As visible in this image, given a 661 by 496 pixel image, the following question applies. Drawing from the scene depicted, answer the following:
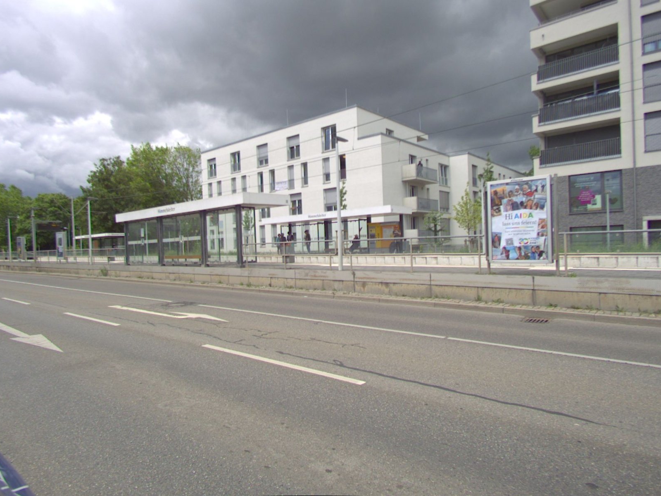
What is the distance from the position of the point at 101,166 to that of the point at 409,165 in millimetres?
40258

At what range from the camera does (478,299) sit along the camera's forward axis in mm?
9814

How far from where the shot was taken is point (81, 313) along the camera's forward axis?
9.16 meters

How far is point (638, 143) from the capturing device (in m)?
25.8

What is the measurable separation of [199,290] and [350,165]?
89.5 feet

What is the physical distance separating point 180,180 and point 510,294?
202 feet

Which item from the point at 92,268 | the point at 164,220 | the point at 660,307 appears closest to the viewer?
the point at 660,307

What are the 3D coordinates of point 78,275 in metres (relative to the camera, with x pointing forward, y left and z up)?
(24.21, 15.18, -1.58)

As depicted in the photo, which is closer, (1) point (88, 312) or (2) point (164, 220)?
(1) point (88, 312)

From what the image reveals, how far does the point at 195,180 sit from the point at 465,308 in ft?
231

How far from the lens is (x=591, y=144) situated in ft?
89.8

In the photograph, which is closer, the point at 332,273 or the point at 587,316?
the point at 587,316

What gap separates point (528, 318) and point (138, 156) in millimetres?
66646

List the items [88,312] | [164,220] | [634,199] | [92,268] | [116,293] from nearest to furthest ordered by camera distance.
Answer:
[88,312] → [116,293] → [164,220] → [92,268] → [634,199]

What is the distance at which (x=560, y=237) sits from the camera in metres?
9.06

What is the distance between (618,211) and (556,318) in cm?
2313

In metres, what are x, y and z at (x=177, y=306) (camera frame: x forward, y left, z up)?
(10.17, 3.84, -1.42)

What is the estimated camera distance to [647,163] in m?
25.6

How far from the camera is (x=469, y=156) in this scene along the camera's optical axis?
47831 millimetres

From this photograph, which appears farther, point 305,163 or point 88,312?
point 305,163

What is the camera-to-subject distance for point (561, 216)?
29.9 ft

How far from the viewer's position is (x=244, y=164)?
48757mm

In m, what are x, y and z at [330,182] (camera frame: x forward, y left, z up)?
(40.77, 0.08, 6.27)
